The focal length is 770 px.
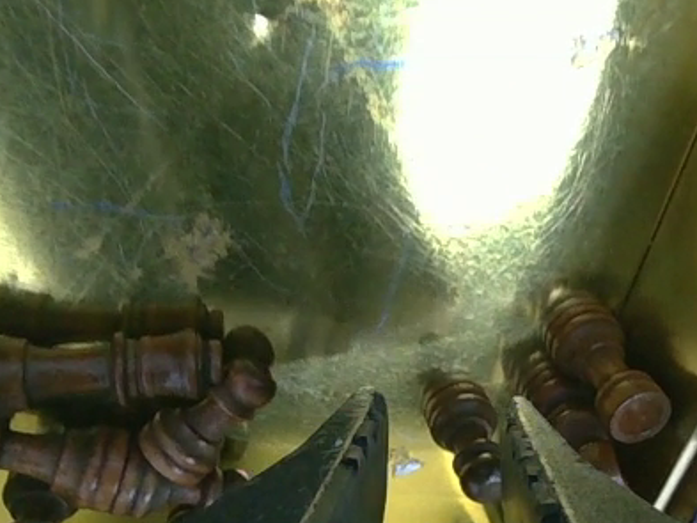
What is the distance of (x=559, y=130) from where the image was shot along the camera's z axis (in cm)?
14.5

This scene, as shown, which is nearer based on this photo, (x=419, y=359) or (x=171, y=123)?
(x=171, y=123)

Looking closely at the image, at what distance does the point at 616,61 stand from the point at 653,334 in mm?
55

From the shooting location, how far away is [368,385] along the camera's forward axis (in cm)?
16.8

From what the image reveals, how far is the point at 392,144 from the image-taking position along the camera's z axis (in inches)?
5.66

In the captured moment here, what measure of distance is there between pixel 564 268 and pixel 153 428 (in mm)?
90

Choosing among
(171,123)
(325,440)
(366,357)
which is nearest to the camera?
(325,440)

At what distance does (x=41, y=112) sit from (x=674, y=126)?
11.5cm

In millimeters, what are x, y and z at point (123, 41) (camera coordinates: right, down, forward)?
(-35, -35, 131)

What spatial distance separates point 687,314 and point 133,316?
0.352 ft

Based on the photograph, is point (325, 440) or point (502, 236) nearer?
point (325, 440)

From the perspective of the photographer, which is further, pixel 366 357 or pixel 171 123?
pixel 366 357

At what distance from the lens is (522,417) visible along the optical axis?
4.74 inches

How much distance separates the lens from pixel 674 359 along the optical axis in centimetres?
14.4

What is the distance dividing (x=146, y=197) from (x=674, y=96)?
101mm

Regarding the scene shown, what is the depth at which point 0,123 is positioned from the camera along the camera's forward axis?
0.442 feet

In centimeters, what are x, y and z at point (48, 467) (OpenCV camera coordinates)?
(-5.7, 3.9, 15.2)

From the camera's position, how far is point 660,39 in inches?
5.47

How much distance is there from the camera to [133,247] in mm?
147

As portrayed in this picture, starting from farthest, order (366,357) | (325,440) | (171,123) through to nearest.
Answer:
(366,357) → (171,123) → (325,440)

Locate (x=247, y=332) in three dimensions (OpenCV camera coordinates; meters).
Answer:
(-0.020, 0.015, 0.158)

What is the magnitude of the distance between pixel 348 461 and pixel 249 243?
0.058m

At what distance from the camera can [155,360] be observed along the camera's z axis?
0.147 meters
